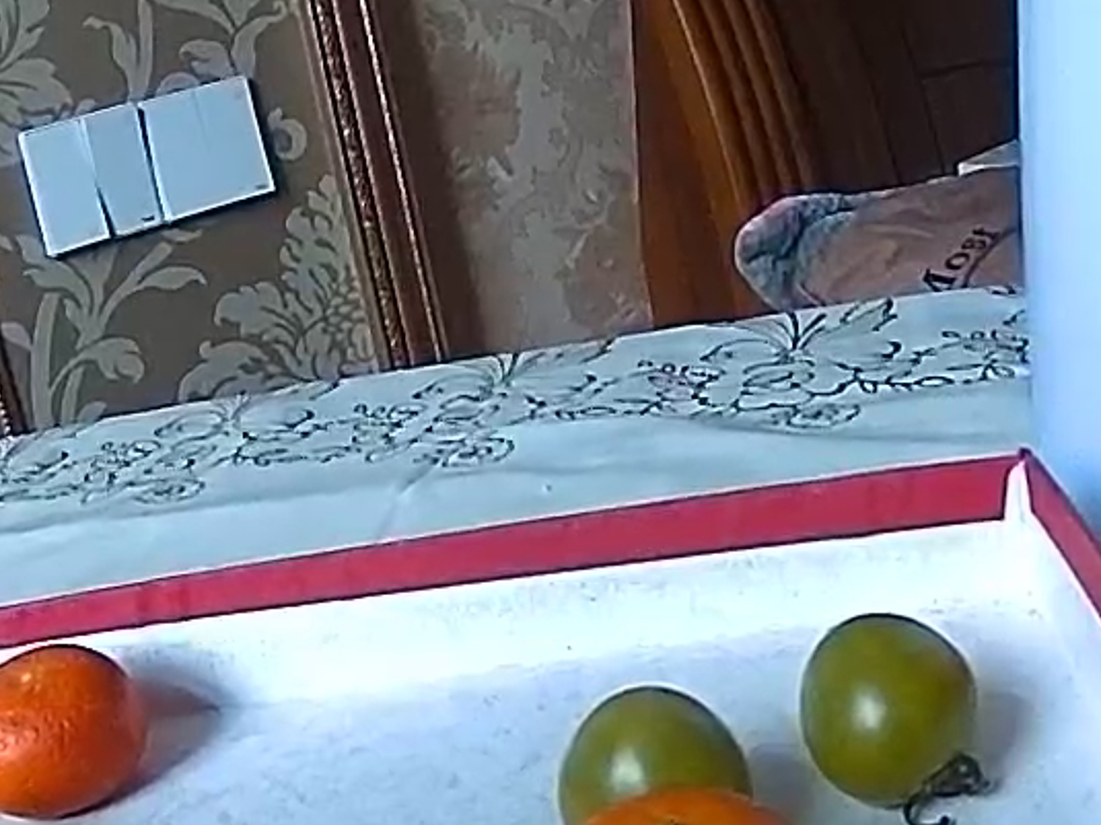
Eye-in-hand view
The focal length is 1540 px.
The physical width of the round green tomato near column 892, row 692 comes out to 3 centimeters.
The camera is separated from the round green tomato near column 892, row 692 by 27 centimeters.
